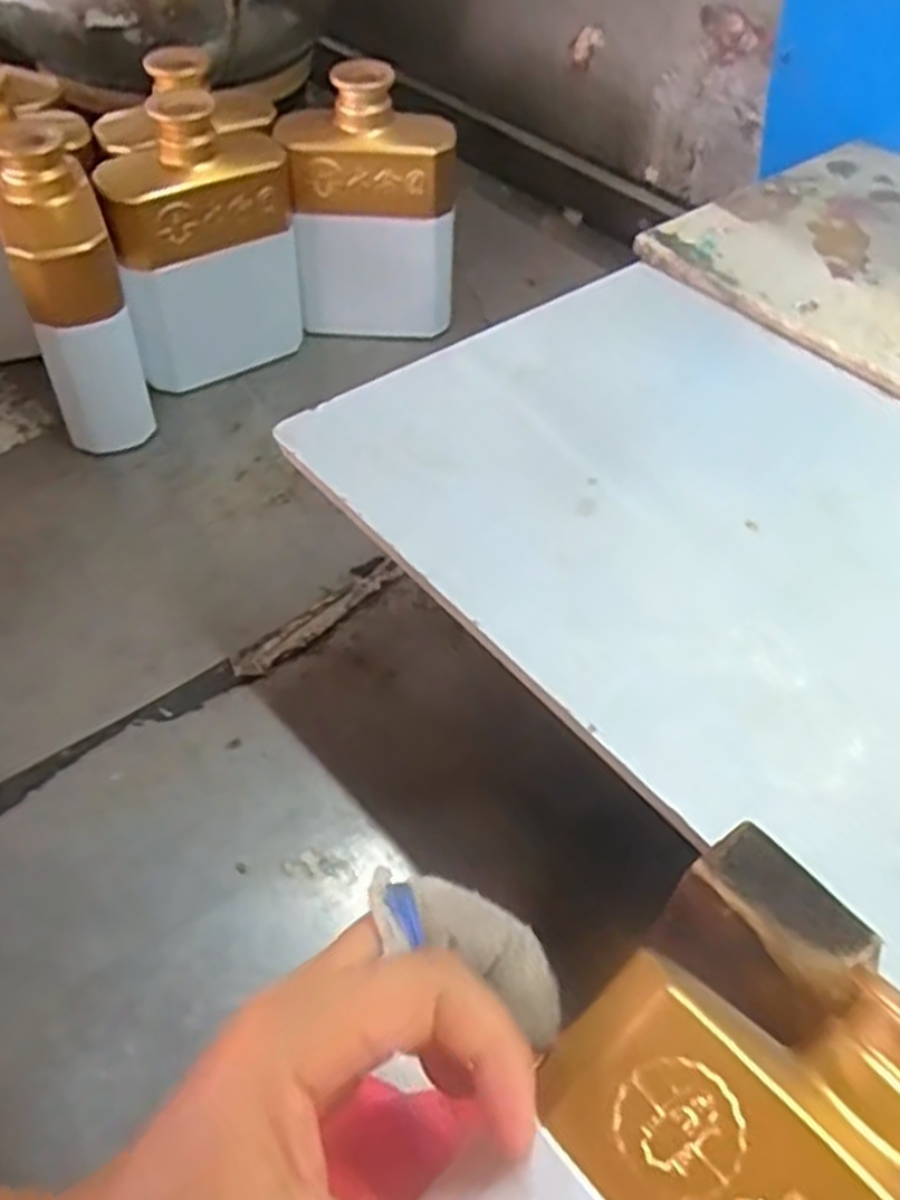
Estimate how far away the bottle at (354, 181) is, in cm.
56.8
